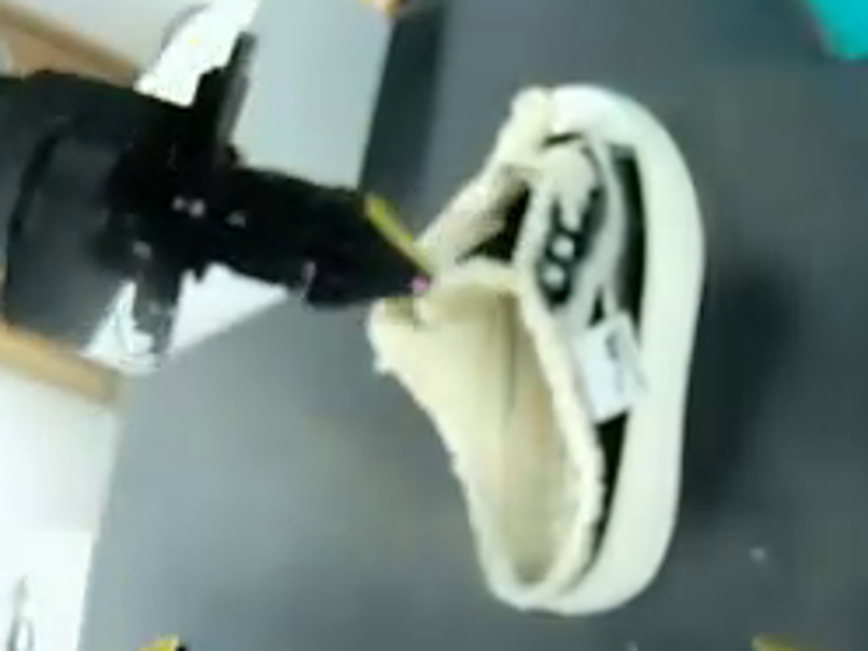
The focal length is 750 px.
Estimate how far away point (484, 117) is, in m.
0.488
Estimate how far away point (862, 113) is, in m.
0.291
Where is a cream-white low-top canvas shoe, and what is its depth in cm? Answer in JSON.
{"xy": [558, 358], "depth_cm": 26.5}
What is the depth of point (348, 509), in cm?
45.0
